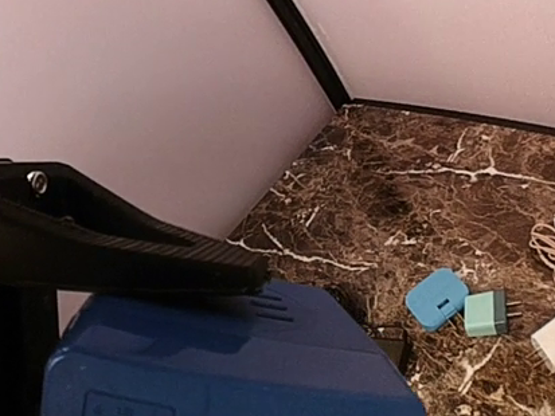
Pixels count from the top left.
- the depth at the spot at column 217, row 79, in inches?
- 30.0 in.
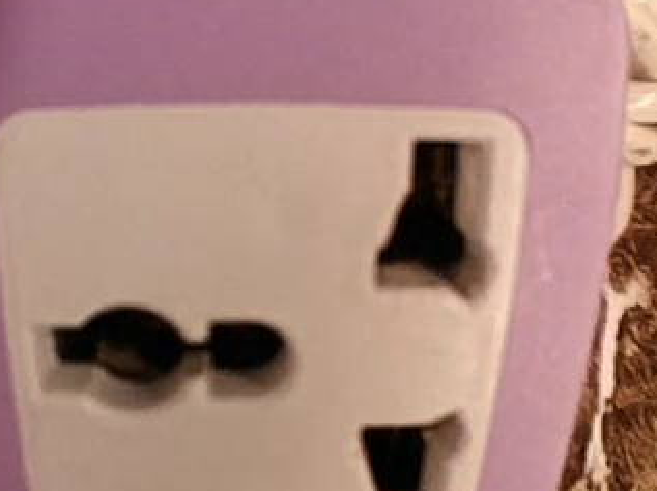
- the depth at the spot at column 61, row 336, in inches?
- 1.9 in.
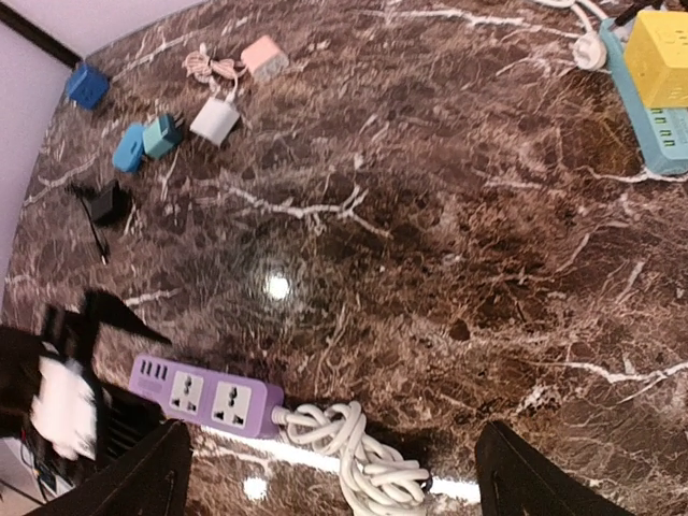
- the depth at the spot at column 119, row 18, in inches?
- 21.5 in.
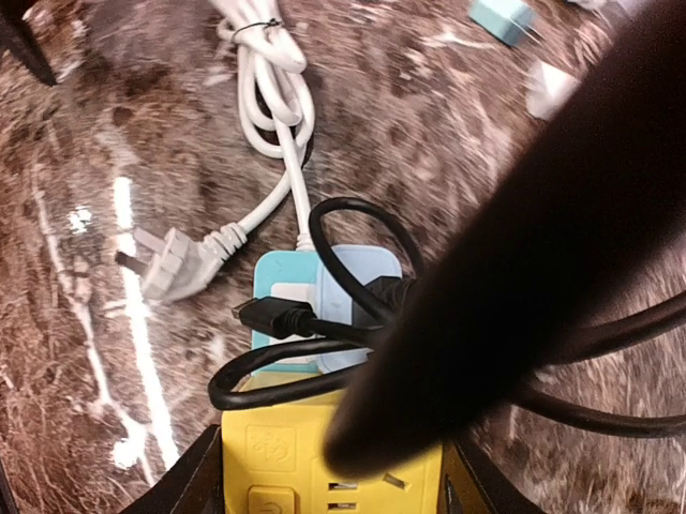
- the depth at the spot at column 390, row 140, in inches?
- 8.2 in.
